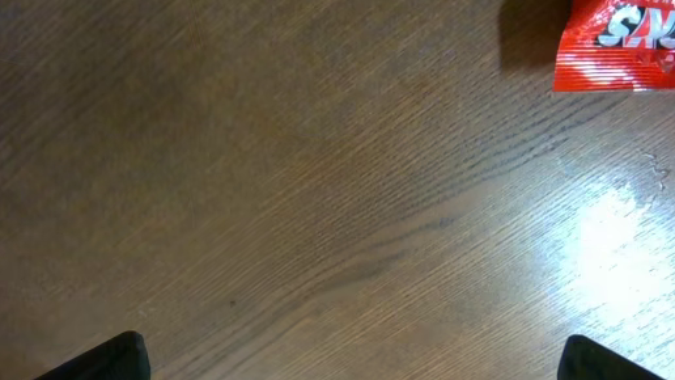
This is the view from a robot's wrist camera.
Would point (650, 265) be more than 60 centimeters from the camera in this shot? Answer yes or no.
no
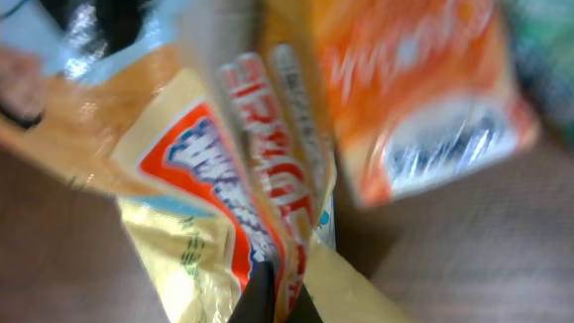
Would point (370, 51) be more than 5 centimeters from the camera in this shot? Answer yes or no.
yes
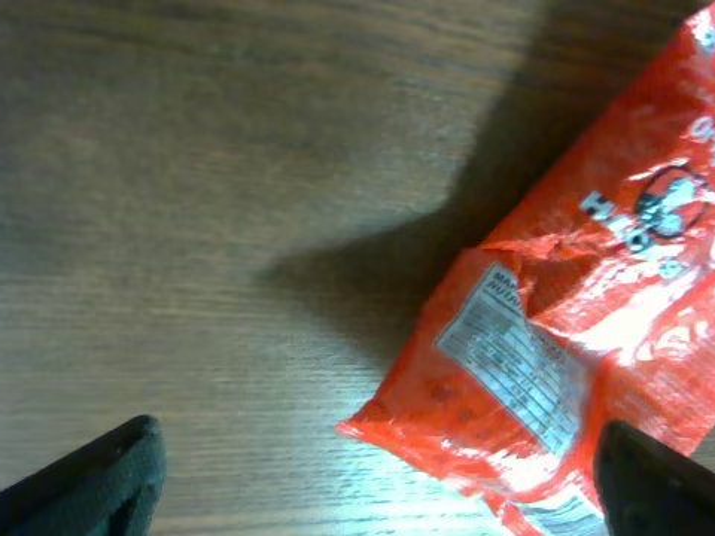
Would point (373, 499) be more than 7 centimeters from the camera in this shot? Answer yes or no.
yes
